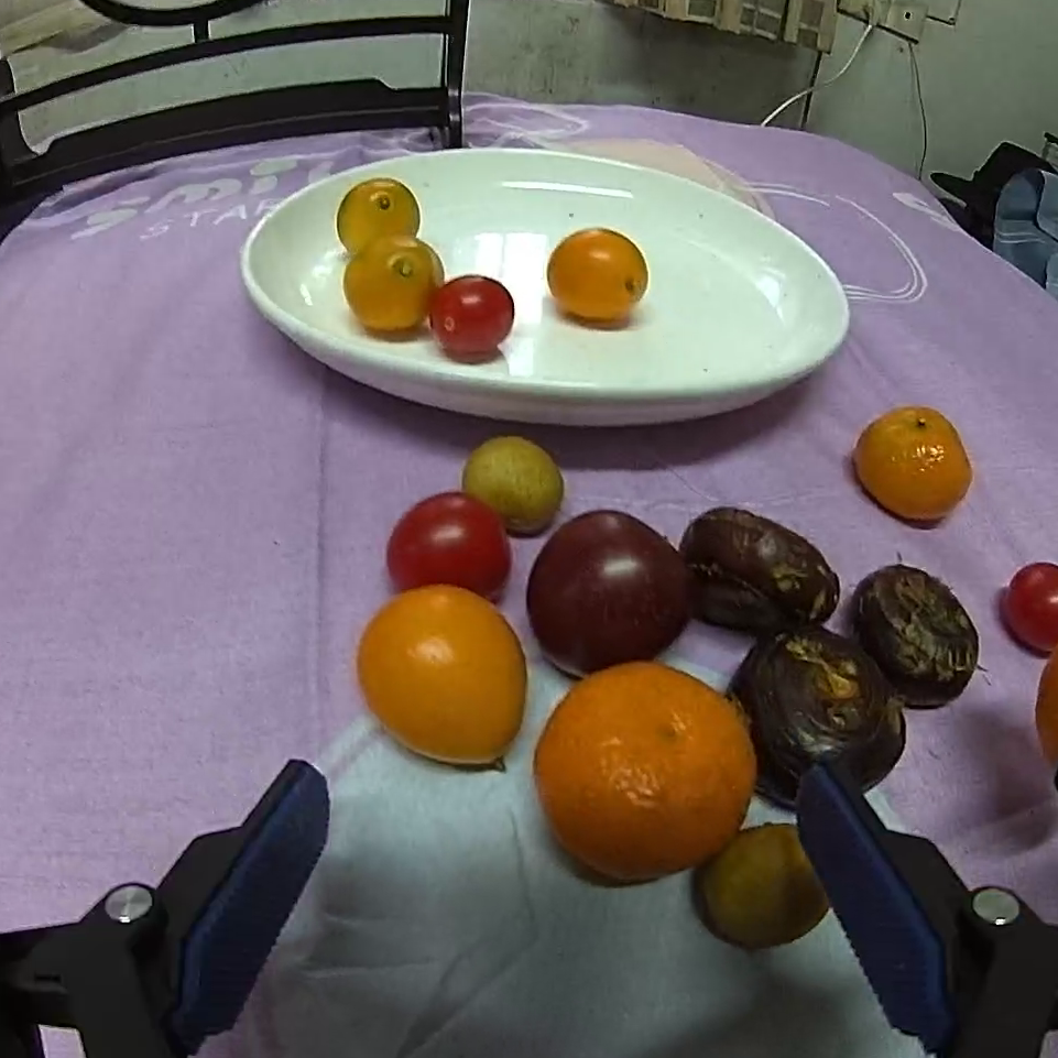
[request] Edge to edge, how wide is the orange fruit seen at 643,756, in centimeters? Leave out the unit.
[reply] 4
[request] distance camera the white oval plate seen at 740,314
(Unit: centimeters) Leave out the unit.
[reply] 28
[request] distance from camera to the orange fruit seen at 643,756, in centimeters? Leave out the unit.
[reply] 12
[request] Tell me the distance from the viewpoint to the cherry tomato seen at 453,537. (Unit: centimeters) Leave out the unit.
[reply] 16
